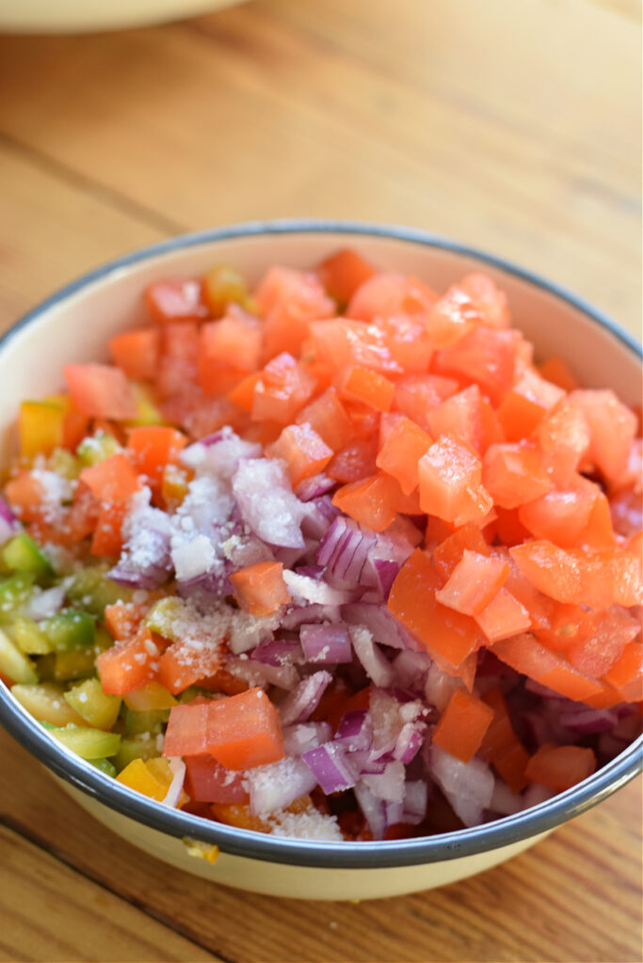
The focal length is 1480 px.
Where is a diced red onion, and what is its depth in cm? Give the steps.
Position in the image: (268, 502)
Edges: (246, 459), (293, 547)
Size in pixels = √((293 − 246)² + (547 − 459)²) = 100 px
Actual size ≈ 2.1 cm
Depth = focal length × actual size / size in pixels = 1480 × 2.1 / 100 = 31.1 cm
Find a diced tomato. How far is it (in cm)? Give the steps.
Position in the image: (430, 612)
Edges: (401, 567), (464, 660)
Size in pixels = √((464 − 401)² + (660 − 567)²) = 112 px
Actual size ≈ 2.2 cm
Depth = focal length × actual size / size in pixels = 1480 × 2.2 / 112 = 29.1 cm
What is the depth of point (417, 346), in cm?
32.7
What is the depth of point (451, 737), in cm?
29.7
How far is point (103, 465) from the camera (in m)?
0.33
